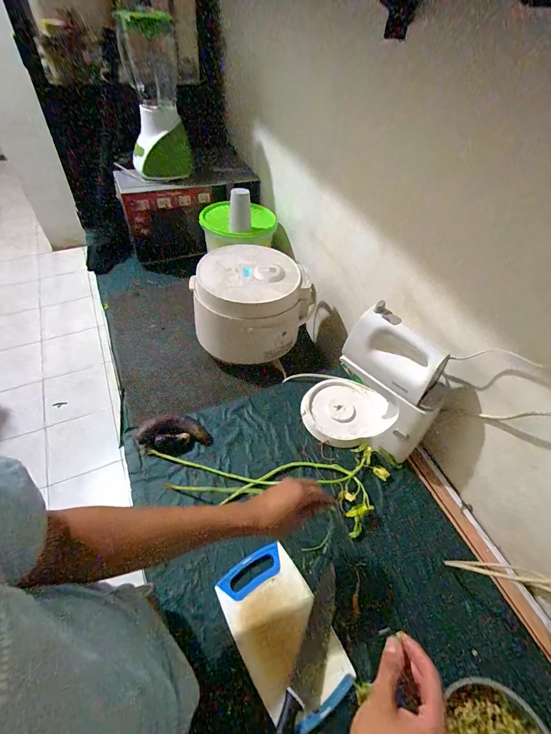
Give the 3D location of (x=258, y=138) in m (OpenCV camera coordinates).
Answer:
(-0.051, -0.712, 1.046)

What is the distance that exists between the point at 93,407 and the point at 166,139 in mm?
1309

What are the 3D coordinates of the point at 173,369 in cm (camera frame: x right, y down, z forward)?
(-31.1, 0.7, 102.1)

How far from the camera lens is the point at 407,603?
0.59 metres

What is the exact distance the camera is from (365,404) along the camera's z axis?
0.84 metres

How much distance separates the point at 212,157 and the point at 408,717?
1.32 metres

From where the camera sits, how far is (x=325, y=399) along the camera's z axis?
839 mm

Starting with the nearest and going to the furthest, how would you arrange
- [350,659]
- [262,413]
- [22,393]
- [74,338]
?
[350,659], [262,413], [22,393], [74,338]

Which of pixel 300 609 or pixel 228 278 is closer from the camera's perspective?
pixel 300 609

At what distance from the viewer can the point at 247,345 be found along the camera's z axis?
939mm

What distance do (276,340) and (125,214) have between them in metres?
0.81

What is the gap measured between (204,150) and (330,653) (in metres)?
1.28

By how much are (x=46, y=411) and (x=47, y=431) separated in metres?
0.10

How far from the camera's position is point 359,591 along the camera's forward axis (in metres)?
0.60

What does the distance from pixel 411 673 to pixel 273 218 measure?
115.8 centimetres

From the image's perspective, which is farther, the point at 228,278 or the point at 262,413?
the point at 228,278

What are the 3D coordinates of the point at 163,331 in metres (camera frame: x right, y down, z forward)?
(-0.343, -0.108, 1.026)

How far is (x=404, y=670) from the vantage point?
0.35 meters

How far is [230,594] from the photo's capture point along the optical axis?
59.1 cm

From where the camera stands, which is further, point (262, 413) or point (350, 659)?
point (262, 413)

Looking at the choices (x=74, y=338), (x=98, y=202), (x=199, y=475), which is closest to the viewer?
(x=199, y=475)

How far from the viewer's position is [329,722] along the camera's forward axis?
494 mm

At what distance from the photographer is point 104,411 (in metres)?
1.74
